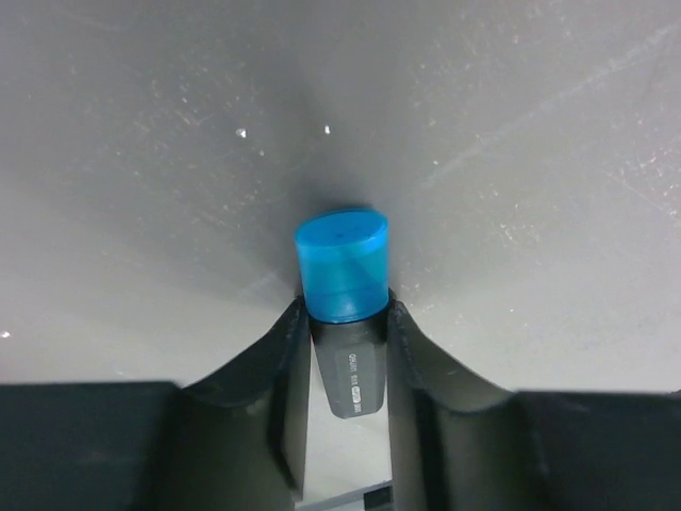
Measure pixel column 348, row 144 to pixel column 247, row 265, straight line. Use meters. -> 0.05 meters
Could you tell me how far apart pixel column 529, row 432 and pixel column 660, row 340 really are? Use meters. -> 0.18 meters
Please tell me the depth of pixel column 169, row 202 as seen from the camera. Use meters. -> 0.12 meters
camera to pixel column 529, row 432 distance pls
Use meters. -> 0.04 meters
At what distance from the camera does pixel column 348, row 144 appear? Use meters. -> 0.11 meters
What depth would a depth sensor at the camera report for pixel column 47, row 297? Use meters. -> 0.14 meters
